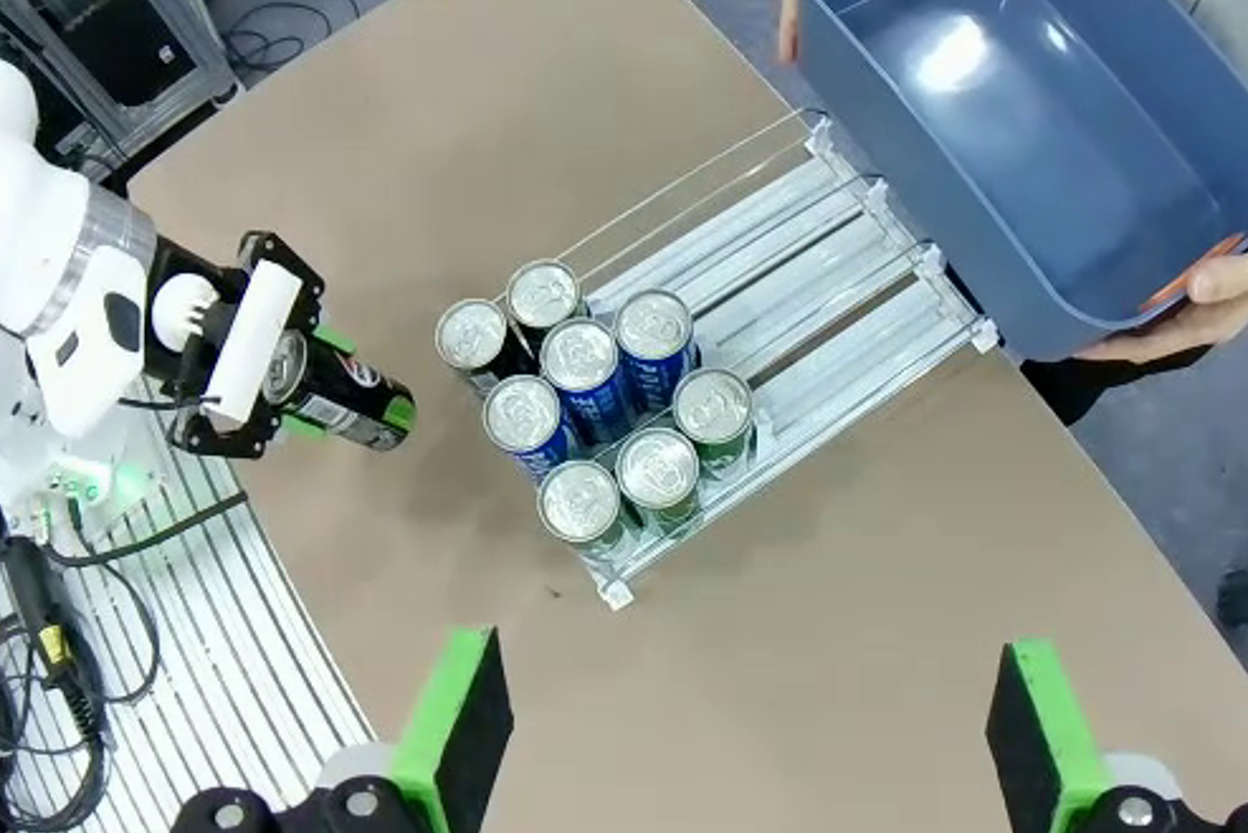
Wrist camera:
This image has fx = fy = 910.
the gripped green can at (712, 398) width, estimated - 5 cm
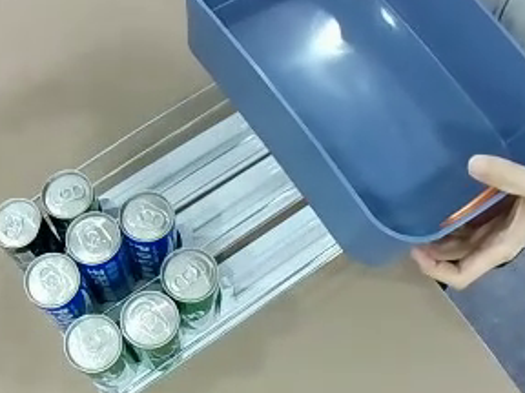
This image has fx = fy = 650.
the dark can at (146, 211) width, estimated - 5 cm
